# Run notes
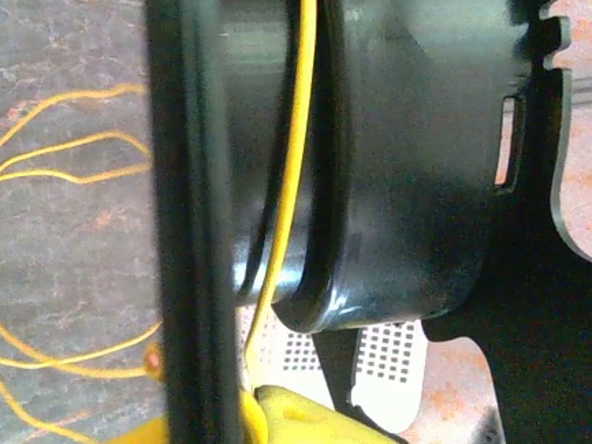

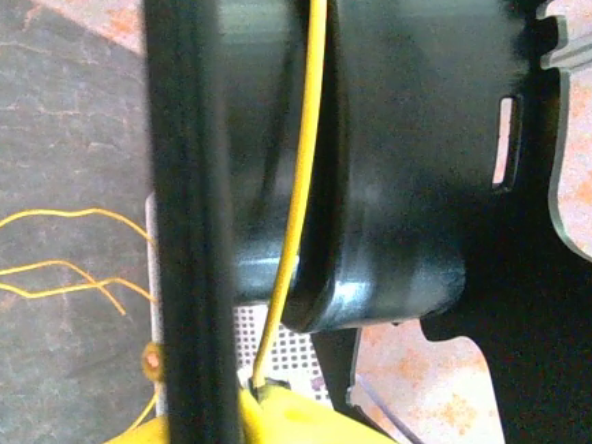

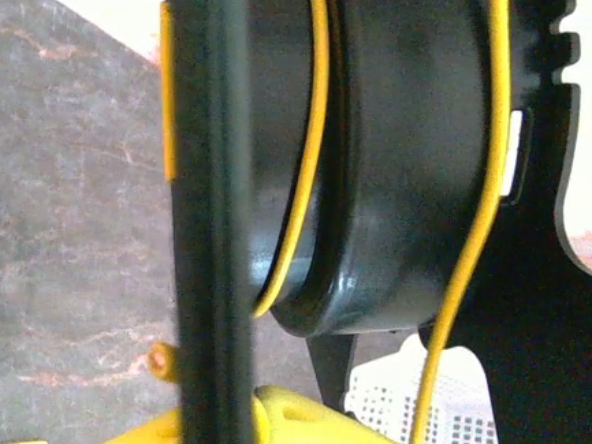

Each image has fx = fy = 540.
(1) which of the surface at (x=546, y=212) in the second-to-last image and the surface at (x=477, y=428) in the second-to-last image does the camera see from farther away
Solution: surface at (x=477, y=428) in the second-to-last image
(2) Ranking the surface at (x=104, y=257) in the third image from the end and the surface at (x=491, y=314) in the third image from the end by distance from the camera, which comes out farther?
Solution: surface at (x=104, y=257) in the third image from the end
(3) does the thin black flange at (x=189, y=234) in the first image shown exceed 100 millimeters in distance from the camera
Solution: no
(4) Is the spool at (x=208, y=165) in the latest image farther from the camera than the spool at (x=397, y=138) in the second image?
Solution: no
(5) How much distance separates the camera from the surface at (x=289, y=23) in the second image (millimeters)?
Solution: 90
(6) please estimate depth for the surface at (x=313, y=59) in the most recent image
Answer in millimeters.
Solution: 93
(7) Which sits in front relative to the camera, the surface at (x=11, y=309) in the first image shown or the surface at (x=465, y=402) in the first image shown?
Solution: surface at (x=11, y=309) in the first image shown
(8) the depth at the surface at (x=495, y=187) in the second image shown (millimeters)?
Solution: 104
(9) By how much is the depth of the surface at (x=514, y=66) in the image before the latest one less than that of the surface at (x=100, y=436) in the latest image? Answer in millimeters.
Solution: 335
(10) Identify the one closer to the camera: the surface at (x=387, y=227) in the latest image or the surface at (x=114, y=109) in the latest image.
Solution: surface at (x=387, y=227) in the latest image
